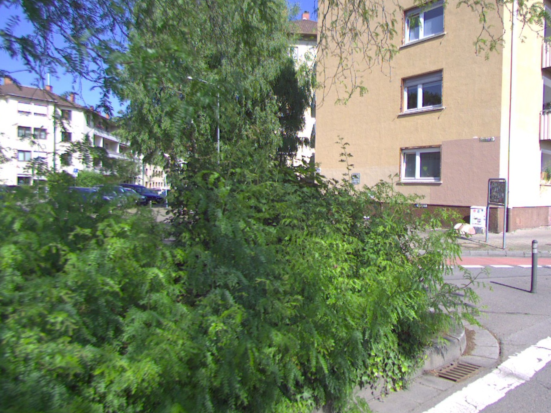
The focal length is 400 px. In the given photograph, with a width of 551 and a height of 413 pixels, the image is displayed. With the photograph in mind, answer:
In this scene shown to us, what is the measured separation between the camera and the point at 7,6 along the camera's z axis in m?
1.47

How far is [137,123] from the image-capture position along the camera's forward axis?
2646 cm

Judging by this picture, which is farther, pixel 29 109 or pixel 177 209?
pixel 29 109

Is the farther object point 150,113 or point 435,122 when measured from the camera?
point 150,113

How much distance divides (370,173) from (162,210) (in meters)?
16.5

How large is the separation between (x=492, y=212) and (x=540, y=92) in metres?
5.51

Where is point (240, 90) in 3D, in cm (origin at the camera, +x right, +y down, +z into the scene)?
(-20, -63, 230)

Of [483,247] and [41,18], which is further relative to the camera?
[483,247]

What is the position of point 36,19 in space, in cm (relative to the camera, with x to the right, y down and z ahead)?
(-93, -70, 164)

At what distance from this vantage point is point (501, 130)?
13.2 m

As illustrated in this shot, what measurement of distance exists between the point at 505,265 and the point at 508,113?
7228 mm

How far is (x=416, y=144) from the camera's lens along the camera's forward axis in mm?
15942

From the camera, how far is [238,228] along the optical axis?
12.1 feet

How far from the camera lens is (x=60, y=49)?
8.11 feet

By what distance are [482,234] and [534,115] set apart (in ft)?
17.9

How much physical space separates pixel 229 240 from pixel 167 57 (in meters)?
2.22

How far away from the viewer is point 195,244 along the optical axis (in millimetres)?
3912

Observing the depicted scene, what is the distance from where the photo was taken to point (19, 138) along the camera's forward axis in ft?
174

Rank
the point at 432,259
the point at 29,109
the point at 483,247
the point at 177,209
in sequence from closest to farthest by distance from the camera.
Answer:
1. the point at 177,209
2. the point at 432,259
3. the point at 483,247
4. the point at 29,109

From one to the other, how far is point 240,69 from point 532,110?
1616cm

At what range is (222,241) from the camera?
3815 millimetres

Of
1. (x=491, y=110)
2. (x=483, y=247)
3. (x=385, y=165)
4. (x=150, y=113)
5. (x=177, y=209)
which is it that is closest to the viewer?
(x=177, y=209)

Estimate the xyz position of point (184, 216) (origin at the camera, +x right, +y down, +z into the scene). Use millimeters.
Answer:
(-890, 90, 4084)
